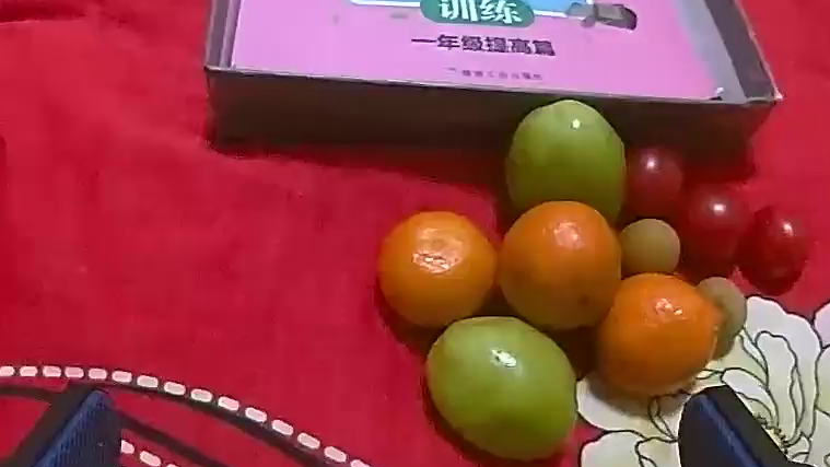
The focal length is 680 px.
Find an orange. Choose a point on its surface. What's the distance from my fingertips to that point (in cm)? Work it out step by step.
Where the fingertips would meet: pixel (405, 373), depth ≈ 13.1 cm
Orange: pixel (562, 250), depth ≈ 20.4 cm
Forward = object depth − fingertip depth = 20.4 − 13.1 = 7.3 cm
Right of the fingertips ≈ 4.8 cm
Down from the fingertips ≈ -1.8 cm
Distance = √(forward² + right² + down²) = √(7.3² + 4.8² + (-1.8)²) = 8.9 cm
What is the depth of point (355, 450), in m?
0.196
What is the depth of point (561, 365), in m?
0.199
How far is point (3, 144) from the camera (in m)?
0.231
